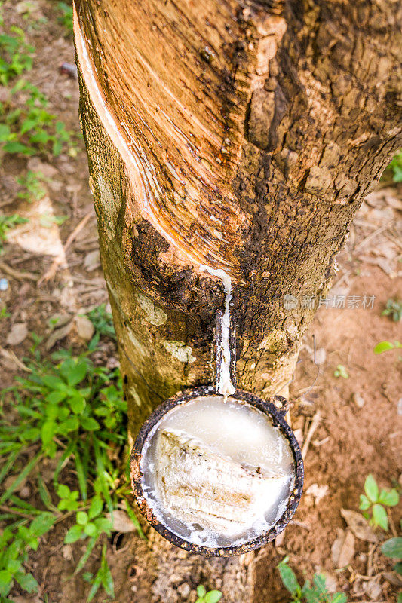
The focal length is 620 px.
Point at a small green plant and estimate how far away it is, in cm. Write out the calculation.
Location: (377, 503)
Edge pixels: (370, 473), (383, 529)
Span in the image = sqrt((383 - 370)^2 + (529 - 473)^2) = 57 px
True span: about 7.5 cm
Distance = focal length * true span / span in the image = 620 * 7.5 / 57 = 81.6 cm
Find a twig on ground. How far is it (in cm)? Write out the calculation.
Location: (65, 249)
Edge pixels: (39, 285), (91, 210)
Span in the image = sqrt((91 - 39)^2 + (285 - 210)^2) = 91 px
True span: about 15.0 cm
Distance = focal length * true span / span in the image = 620 * 15.0 / 91 = 102.2 cm
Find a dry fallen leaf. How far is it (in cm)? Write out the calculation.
Location: (343, 549)
Edge pixels: (339, 568), (347, 530)
Span in the image = sqrt((347 - 339)^2 + (568 - 530)^2) = 39 px
True span: about 5.1 cm
Distance = focal length * true span / span in the image = 620 * 5.1 / 39 = 81.1 cm
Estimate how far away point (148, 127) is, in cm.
47.1
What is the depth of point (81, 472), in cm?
82.0
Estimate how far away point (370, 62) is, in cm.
41.1
